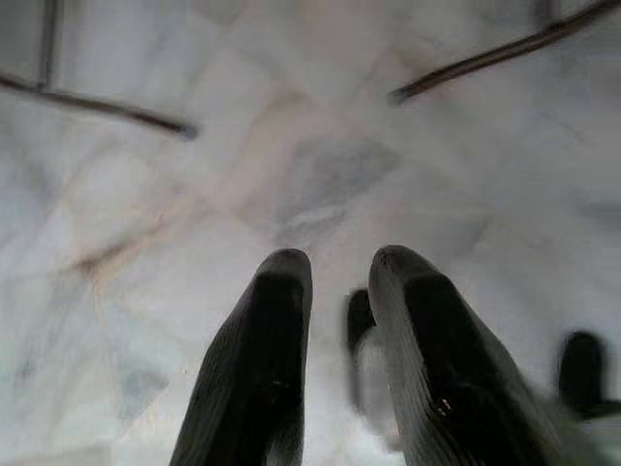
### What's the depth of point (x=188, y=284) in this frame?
Roughly 69.9 cm from the viewpoint.

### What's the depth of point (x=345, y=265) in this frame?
Roughly 66.6 cm from the viewpoint.

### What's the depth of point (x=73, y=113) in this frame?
Roughly 81.4 cm from the viewpoint.

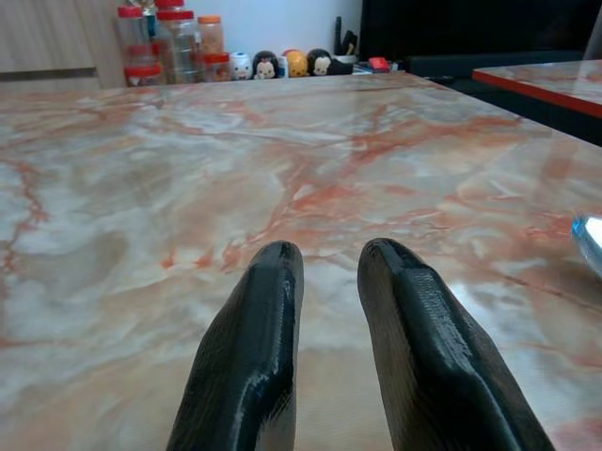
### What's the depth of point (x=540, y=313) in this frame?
Roughly 20.6 cm from the viewpoint.

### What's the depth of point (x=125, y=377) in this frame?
Roughly 17.6 cm from the viewpoint.

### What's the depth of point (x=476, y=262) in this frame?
Roughly 24.4 cm from the viewpoint.

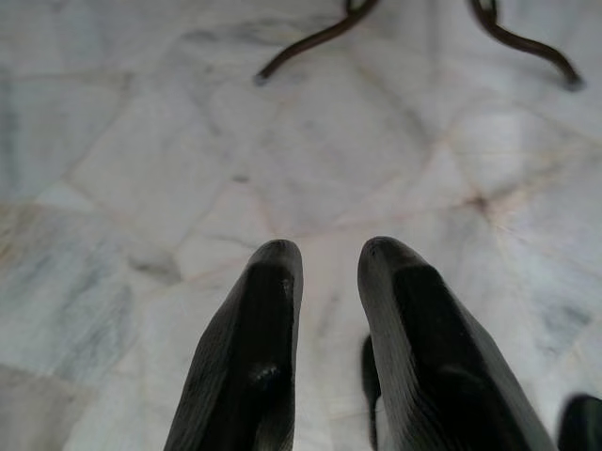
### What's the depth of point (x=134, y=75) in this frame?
Roughly 88.6 cm from the viewpoint.

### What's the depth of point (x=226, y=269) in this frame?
Roughly 75.6 cm from the viewpoint.

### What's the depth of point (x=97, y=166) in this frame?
Roughly 84.3 cm from the viewpoint.

